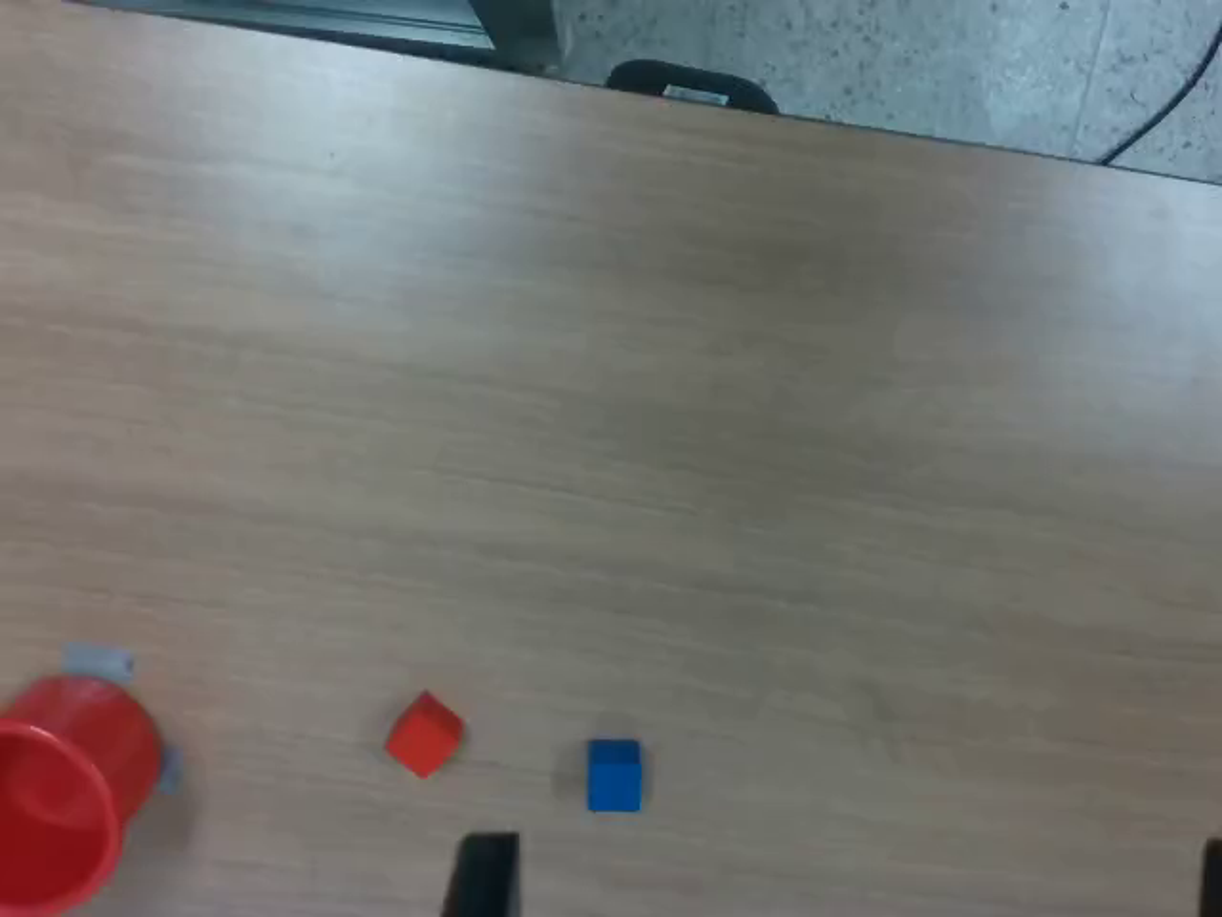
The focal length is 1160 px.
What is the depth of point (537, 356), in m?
0.538
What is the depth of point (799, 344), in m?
0.539
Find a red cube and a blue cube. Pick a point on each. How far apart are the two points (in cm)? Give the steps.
Red cube: at (426, 734), depth ≈ 55.0 cm
Blue cube: at (617, 774), depth ≈ 55.6 cm
Gap across the image ≈ 9.2 cm
Depth gap = 55.6 − 55.0 = 0.6 cm
Distance = √(gap across the image² + depth gap²) = √(9.2² + 0.6²) = 9.2 cm
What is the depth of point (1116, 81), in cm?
121.1
